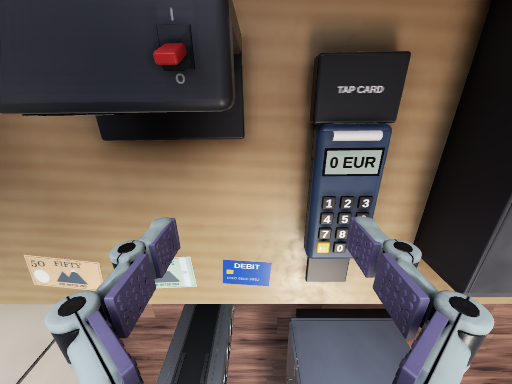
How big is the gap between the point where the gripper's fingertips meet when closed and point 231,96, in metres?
0.101

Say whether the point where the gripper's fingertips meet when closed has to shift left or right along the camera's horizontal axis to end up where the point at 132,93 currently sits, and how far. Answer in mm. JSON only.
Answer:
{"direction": "left", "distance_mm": 92}

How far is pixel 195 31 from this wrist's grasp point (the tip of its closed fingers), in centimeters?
13.6

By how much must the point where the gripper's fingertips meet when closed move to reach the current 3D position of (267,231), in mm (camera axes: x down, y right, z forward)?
(40, 15, 220)

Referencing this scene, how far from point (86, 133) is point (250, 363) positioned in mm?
2294

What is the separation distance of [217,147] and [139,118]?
0.103 metres

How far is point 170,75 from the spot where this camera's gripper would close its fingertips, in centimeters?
12.4

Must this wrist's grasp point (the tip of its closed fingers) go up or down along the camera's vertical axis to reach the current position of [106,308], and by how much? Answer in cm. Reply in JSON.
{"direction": "down", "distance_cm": 2.1}

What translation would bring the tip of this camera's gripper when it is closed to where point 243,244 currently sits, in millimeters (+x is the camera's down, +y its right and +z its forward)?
(64, -25, 231)

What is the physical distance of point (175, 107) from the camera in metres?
0.161

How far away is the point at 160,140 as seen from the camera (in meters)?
0.302

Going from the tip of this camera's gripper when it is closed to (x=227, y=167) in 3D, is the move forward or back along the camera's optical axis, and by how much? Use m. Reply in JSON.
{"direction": "forward", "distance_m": 0.178}

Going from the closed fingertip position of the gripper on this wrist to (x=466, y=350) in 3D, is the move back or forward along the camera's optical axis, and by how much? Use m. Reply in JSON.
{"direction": "back", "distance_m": 0.070}

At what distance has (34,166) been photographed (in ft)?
1.044

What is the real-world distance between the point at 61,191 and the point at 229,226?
10.32 inches

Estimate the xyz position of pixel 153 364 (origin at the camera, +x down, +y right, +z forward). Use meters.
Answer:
(1.546, -0.919, 1.950)

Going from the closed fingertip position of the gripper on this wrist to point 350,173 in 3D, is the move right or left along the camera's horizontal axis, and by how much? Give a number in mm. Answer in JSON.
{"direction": "right", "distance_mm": 115}

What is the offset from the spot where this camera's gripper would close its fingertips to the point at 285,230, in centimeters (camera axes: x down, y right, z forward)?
(3.8, 4.4, 21.9)

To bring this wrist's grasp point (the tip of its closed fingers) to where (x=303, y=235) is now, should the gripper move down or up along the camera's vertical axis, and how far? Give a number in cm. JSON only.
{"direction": "down", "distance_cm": 4.7}

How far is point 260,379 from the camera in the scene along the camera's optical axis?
2023mm
